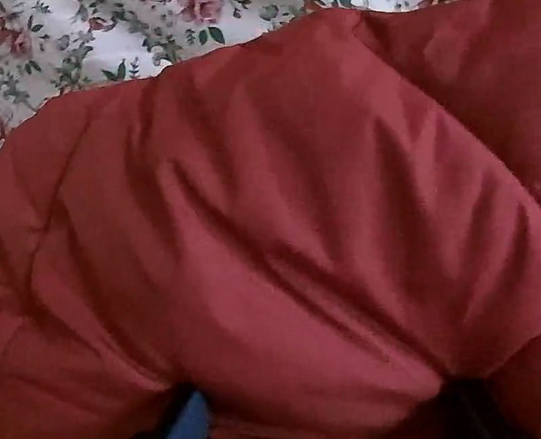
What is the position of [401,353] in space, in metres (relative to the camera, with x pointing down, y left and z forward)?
(0.033, -0.032, 0.095)

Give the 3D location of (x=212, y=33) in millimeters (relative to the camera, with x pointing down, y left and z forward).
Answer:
(-120, 40, 248)

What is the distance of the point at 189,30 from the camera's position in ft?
0.816

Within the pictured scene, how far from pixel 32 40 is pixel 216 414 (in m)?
0.288

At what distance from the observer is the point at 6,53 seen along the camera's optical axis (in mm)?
261

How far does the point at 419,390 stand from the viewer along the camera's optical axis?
0.308 feet

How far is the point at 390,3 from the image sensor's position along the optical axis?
0.722 ft

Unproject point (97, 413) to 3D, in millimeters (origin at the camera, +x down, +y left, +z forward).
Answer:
(55, 53, 108)

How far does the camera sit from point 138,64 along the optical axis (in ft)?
0.877

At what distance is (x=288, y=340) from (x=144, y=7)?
236mm

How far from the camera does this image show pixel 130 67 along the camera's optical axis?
0.881 feet

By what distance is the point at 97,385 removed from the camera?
111mm

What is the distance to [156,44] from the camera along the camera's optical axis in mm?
257

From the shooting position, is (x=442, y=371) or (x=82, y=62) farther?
(x=82, y=62)

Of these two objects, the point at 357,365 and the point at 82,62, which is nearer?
the point at 357,365

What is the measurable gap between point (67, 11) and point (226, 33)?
0.115m

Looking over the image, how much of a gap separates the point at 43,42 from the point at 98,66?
5.0 centimetres

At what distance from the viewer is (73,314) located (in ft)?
0.380

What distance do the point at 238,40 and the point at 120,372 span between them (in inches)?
8.35

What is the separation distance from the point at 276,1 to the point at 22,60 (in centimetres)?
19.5
